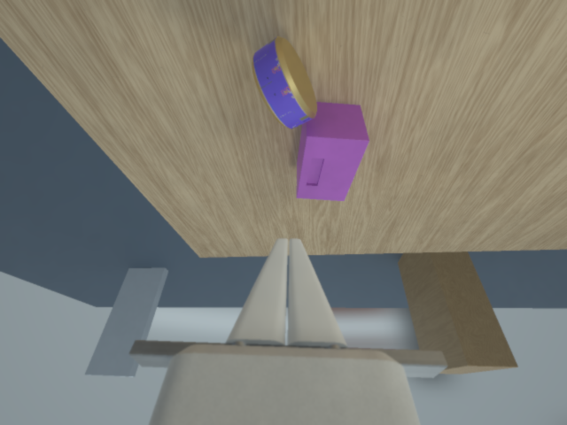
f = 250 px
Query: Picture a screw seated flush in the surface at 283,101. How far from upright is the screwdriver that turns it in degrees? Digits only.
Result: 9
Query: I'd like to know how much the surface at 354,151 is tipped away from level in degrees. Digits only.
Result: 0
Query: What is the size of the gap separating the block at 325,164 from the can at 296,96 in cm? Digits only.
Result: 0.5
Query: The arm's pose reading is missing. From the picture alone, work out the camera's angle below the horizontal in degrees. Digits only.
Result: 35
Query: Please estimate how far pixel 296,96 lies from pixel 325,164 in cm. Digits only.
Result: 10.4
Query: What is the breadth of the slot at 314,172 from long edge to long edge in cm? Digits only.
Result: 1.6
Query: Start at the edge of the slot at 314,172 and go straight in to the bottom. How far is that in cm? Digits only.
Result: 0.5
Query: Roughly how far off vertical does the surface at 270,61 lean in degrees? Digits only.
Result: 31
